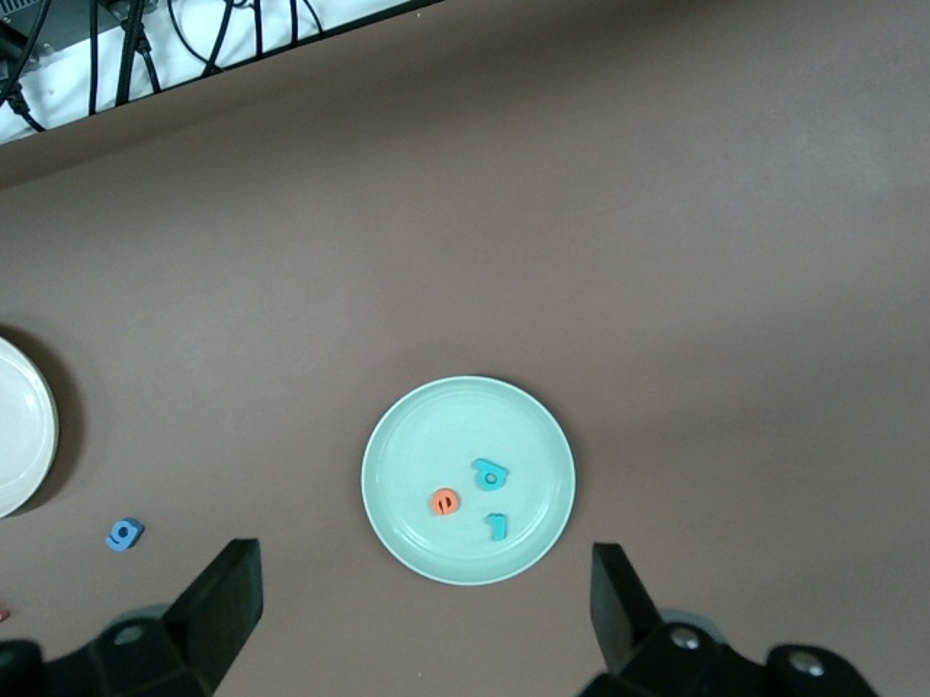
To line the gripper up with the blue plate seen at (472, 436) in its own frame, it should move 1.8 centimeters right and 6.6 centimeters down.
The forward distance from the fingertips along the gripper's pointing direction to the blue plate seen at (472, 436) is 37.1 centimeters.
